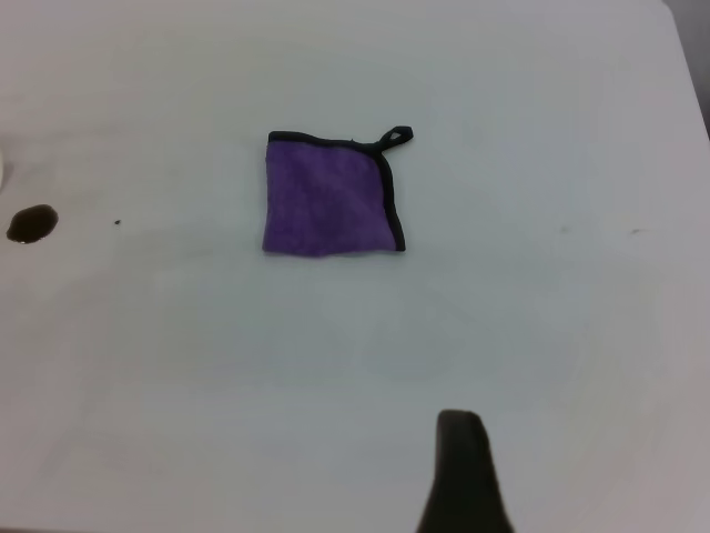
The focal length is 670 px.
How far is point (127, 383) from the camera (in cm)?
49.2
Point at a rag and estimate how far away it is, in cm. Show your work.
Location: (331, 193)
Endpoints: (267, 191), (393, 191)
Size in pixels = 393 − 267 = 126 px
Real size ≈ 10.7 cm
Depth = focal length × real size / size in pixels = 670 × 10.7 / 126 = 56.9 cm
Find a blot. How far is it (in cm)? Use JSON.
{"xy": [31, 223], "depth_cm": 56.2}
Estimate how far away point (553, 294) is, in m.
0.534
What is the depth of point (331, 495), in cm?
45.3
